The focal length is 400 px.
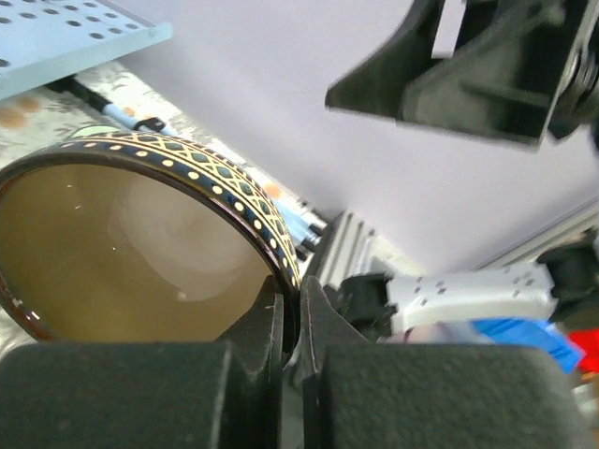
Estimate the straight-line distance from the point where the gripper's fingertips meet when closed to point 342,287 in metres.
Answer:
0.410

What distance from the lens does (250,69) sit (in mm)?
736

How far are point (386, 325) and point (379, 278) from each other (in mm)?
61

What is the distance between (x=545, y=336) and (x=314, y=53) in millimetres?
689

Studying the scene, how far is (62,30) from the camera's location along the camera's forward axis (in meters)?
0.612

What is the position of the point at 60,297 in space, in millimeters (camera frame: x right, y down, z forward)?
(-97, 30, 162)

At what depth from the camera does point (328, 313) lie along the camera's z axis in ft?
0.333

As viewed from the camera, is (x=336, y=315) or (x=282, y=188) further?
(x=282, y=188)

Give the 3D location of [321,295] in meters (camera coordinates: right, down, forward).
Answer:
(0.007, 0.021, 0.119)

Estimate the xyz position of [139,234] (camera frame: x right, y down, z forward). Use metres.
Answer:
(-0.068, 0.004, 0.173)

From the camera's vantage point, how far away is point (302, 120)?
76.8 centimetres

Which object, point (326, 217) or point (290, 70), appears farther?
point (326, 217)

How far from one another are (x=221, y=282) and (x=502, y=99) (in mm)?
169

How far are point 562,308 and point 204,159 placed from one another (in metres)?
0.504

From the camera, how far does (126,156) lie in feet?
0.341

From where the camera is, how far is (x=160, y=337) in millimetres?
178

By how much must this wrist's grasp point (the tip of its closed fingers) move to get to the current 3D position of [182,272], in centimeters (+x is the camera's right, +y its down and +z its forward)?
(-5.0, 0.1, 2.8)

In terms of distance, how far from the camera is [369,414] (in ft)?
0.101

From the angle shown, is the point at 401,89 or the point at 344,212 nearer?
the point at 401,89

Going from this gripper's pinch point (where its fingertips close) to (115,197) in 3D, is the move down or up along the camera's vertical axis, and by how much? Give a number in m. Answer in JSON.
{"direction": "up", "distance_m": 0.031}

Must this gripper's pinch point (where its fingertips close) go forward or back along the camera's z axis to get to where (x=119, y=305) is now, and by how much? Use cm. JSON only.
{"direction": "forward", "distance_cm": 2.6}

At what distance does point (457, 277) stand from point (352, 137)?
35.9cm

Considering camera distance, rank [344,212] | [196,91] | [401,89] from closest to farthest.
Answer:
[401,89] → [196,91] → [344,212]

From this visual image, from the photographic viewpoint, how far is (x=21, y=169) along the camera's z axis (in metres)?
0.114

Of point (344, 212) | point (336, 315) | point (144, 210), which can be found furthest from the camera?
point (344, 212)

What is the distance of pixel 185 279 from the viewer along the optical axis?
17.8 cm

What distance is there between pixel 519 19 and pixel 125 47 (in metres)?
0.623
